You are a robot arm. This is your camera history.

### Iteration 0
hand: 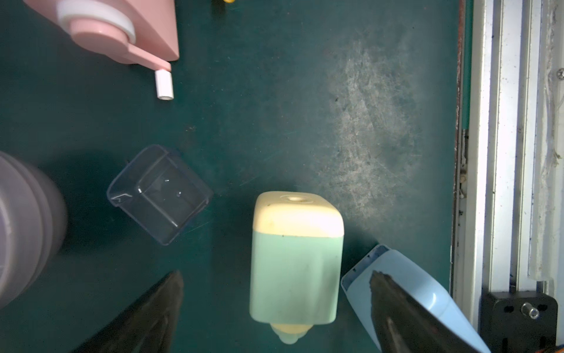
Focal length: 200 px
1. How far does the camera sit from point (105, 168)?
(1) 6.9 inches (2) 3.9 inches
1

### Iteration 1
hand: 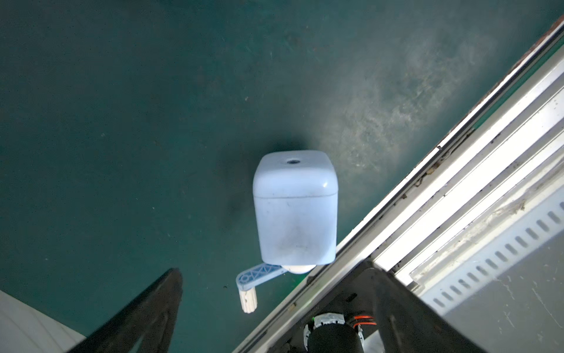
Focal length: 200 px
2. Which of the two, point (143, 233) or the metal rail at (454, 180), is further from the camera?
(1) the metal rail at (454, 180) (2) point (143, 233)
2
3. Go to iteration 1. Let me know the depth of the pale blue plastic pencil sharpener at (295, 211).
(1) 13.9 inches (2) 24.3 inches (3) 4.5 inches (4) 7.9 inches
3
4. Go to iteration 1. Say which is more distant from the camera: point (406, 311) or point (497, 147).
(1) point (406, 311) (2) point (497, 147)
2
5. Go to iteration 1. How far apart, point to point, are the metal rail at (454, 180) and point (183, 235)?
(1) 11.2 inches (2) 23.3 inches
1
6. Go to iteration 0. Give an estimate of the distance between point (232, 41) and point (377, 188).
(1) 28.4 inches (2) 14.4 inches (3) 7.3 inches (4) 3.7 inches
3
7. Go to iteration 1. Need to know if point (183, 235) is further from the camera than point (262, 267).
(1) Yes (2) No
1
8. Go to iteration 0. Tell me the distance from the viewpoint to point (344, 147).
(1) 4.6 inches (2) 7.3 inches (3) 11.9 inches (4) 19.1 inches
2
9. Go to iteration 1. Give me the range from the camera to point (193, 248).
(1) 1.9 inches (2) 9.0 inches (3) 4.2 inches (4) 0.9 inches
2
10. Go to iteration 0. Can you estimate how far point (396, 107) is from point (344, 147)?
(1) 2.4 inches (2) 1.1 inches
1
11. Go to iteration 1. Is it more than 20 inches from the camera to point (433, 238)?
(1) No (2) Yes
1
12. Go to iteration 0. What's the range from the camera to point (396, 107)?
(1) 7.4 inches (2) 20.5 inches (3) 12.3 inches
1
